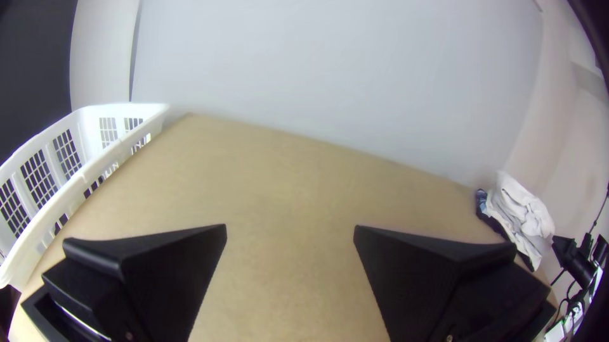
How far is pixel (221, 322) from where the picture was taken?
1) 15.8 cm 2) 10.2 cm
1
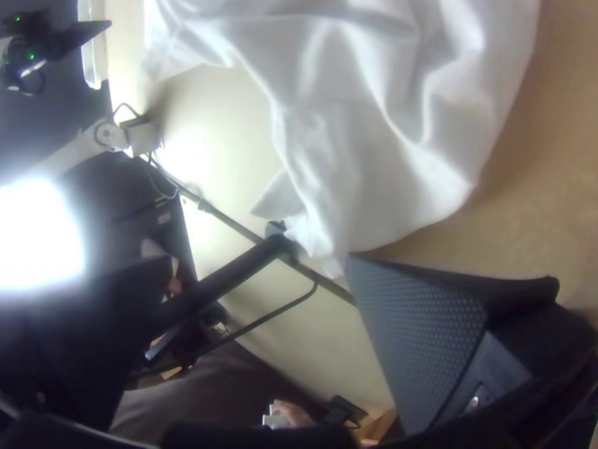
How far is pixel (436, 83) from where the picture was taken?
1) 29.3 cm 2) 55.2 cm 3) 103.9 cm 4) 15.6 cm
4
